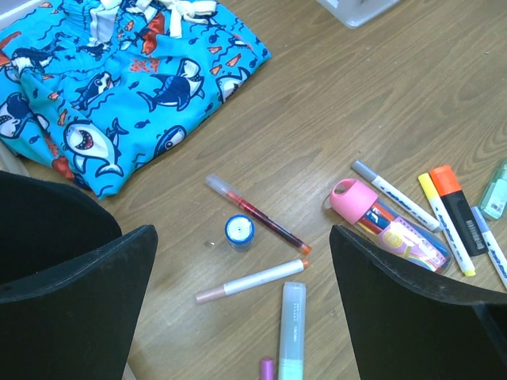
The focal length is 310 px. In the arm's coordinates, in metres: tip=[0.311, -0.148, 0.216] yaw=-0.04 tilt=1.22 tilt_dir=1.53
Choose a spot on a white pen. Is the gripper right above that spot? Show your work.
White pen: at (253, 281)
Going straight down, the gripper lands at: (245, 273)
Offset right in the image ≈ 0.008 m
Offset up in the image ≈ -0.009 m
Image right, in the arm's axes = (cos(yaw), sin(yaw)) = (cos(-0.04), sin(-0.04)) = (0.999, -0.040)
Image up, in the arm's axes = (-sin(yaw), cos(yaw)) = (0.040, 0.999)
Move = offset right * image right + offset up * image up = 0.008 * (0.999, -0.040) + (-0.009) * (0.040, 0.999) = (0.008, -0.009) m
Target = tip + move = (0.311, -0.148) + (0.008, -0.009) = (0.319, -0.157) m
Distance to move = sqrt(0.008^2 + (-0.009)^2) = 0.012 m
Lined up (within 0.02 m)? 0.012 < 0.02, so yes
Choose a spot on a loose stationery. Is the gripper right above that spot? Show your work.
Loose stationery: at (388, 225)
Going straight down, the gripper lands at: (245, 273)
Offset right in the image ≈ 0.145 m
Offset up in the image ≈ 0.044 m
Image right, in the arm's axes = (cos(yaw), sin(yaw)) = (cos(-0.04), sin(-0.04)) = (0.999, -0.040)
Image up, in the arm's axes = (-sin(yaw), cos(yaw)) = (0.040, 0.999)
Move = offset right * image right + offset up * image up = 0.145 * (0.999, -0.040) + 0.044 * (0.040, 0.999) = (0.147, 0.038) m
Target = tip + move = (0.311, -0.148) + (0.147, 0.038) = (0.458, -0.110) m
Distance to move = sqrt(0.147^2 + 0.038^2) = 0.152 m
Lined up (within 0.02 m)? 0.152 >= 0.02, so no
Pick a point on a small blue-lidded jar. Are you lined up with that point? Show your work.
Small blue-lidded jar: at (238, 231)
Going straight down, the gripper lands at: (245, 273)
Offset right in the image ≈ -0.006 m
Offset up in the image ≈ 0.033 m
Image right, in the arm's axes = (cos(yaw), sin(yaw)) = (cos(-0.04), sin(-0.04)) = (0.999, -0.040)
Image up, in the arm's axes = (-sin(yaw), cos(yaw)) = (0.040, 0.999)
Move = offset right * image right + offset up * image up = -0.006 * (0.999, -0.040) + 0.033 * (0.040, 0.999) = (-0.005, 0.033) m
Target = tip + move = (0.311, -0.148) + (-0.005, 0.033) = (0.306, -0.115) m
Distance to move = sqrt((-0.005)^2 + 0.033^2) = 0.033 m
Lined up (within 0.02 m)? 0.033 >= 0.02, so no
